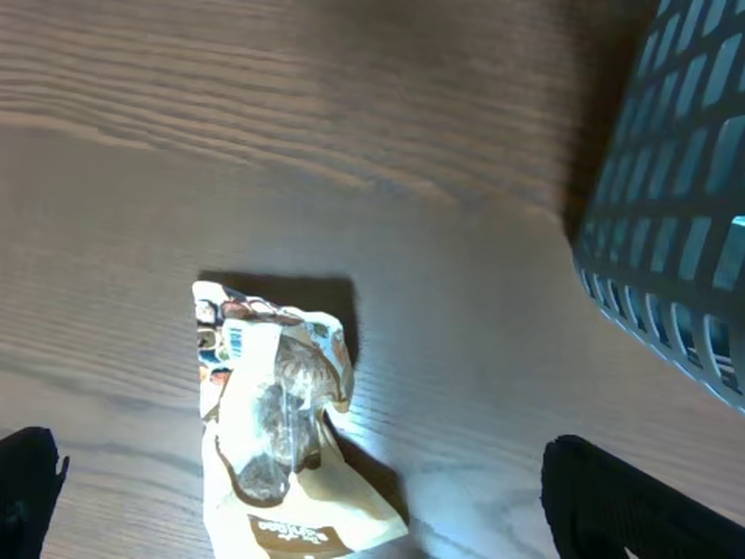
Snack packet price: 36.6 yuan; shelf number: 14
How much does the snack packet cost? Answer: The snack packet costs 36.6 yuan.
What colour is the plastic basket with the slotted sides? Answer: Blue-teal
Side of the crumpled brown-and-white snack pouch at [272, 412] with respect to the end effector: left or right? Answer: Left.
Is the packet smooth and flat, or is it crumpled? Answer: The packet is crumpled.
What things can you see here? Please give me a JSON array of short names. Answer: ["snack packet", "slotted plastic basket", "wooden surface", "black gripper fingers"]
